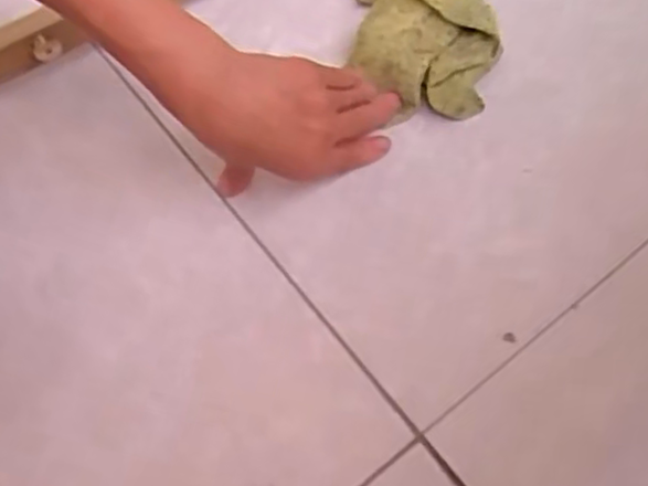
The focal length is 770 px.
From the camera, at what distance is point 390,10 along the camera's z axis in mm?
512

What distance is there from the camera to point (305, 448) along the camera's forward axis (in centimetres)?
44.5

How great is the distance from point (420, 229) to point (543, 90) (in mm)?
138

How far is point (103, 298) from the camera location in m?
0.492

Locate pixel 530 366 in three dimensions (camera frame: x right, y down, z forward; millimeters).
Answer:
(124, 73, 456)

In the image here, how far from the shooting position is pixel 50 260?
505 millimetres

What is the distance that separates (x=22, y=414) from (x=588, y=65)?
1.423ft

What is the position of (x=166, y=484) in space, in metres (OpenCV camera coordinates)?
(-0.089, 0.137, 0.444)

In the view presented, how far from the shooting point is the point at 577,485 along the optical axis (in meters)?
0.427

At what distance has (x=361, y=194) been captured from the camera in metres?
0.506

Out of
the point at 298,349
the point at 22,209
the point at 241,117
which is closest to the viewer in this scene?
the point at 241,117

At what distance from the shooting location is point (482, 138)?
51.9 cm

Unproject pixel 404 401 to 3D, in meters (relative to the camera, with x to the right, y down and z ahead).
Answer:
(0.048, 0.093, 0.452)

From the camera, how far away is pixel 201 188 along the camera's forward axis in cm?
51.4

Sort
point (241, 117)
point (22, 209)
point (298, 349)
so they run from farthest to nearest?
1. point (22, 209)
2. point (298, 349)
3. point (241, 117)

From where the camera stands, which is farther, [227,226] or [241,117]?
[227,226]

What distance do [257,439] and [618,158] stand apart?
0.296m

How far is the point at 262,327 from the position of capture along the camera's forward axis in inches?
18.78

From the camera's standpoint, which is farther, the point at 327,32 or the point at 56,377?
the point at 327,32

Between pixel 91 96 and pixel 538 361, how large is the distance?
0.352 metres

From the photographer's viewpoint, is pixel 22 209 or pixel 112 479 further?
pixel 22 209

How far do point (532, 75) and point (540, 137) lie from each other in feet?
0.160

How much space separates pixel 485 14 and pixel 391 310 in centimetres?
21.0
